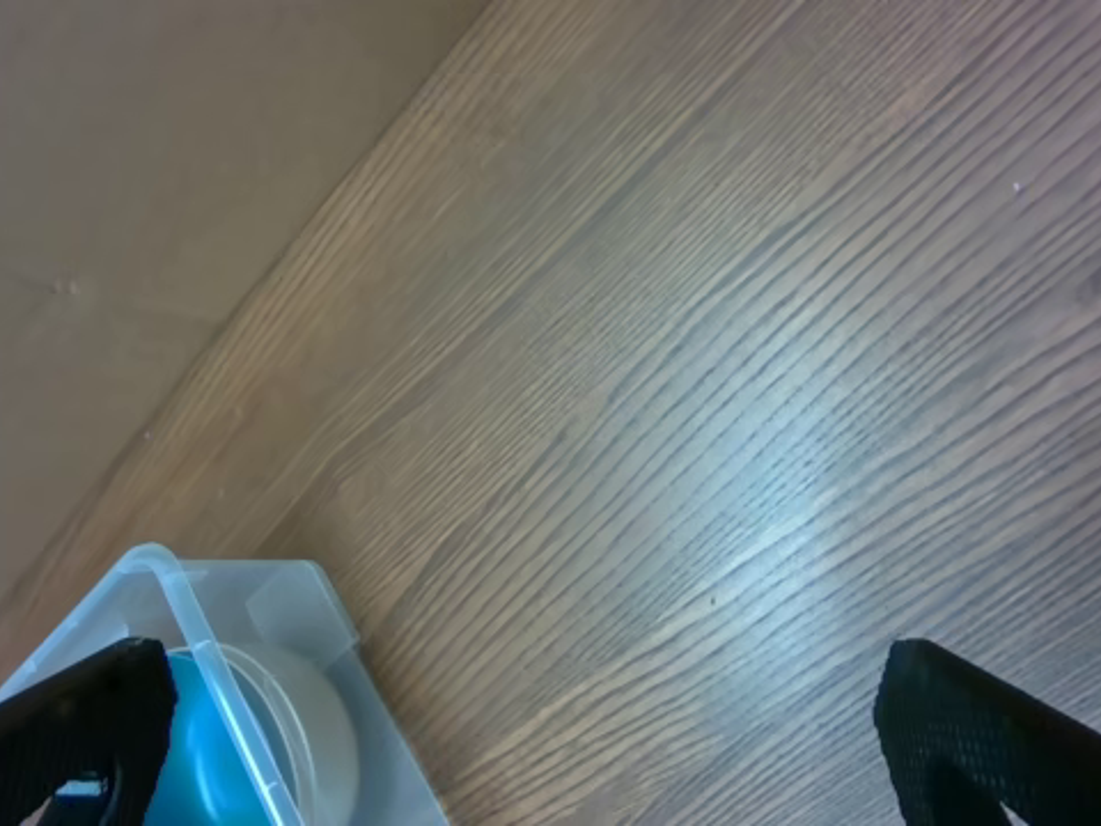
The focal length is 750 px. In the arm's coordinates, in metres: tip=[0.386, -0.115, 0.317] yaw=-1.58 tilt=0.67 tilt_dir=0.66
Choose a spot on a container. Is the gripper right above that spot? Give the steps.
Container: pixel (248, 618)
Spot straight below the gripper: (789, 523)
Gap right in the picture ≈ -0.324 m
Gap up in the picture ≈ -0.071 m
Picture right, in the arm's axes = (cos(yaw), sin(yaw)) = (cos(-1.58), sin(-1.58)) = (-0.009, -1.000)
Picture up, in the arm's axes = (-sin(yaw), cos(yaw)) = (1.000, -0.009)
Move = gap right × picture right + gap up × picture up = -0.324 × (-0.009, -1.000) + (-0.071) × (1.000, -0.009) = (-0.068, 0.325) m
Target = tip + move = (0.386, -0.115) + (-0.068, 0.325) = (0.318, 0.210) m
Distance to move = √((-0.068)² + 0.325²) = 0.332 m
Lined up (within 0.02 m)? 0.332 ≥ 0.02, so no
